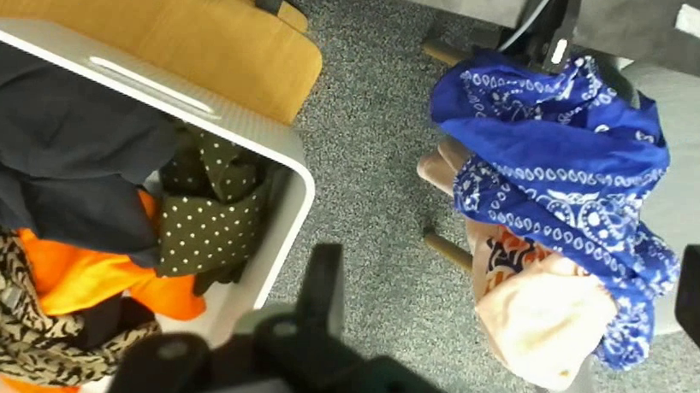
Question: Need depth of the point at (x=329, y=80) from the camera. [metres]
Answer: 1.245 m.

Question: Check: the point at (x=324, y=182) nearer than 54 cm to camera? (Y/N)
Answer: N.

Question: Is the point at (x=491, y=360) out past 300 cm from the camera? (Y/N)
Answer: N.

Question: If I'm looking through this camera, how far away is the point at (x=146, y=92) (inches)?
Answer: 18.2 in.

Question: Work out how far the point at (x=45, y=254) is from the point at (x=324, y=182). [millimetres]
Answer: 751 mm.

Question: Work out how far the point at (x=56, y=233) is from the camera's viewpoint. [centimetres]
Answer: 55.1 cm.

